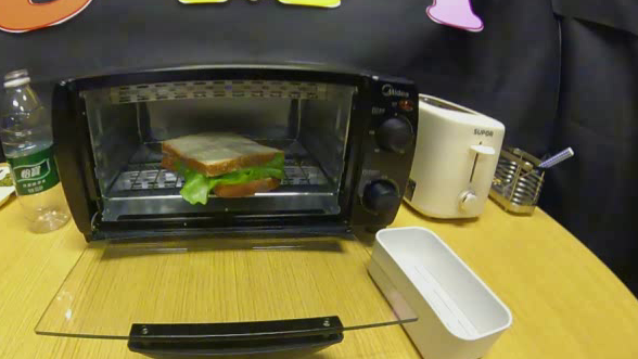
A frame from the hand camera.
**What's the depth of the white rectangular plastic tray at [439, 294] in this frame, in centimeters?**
~27.5 centimeters

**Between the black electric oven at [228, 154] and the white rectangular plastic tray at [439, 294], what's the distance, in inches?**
~9.6 inches

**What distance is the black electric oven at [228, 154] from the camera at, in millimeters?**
~327 millimeters

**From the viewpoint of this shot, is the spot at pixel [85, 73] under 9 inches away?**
No

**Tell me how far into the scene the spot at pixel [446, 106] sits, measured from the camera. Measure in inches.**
~18.3 inches

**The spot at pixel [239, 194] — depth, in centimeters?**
~31.3 centimeters

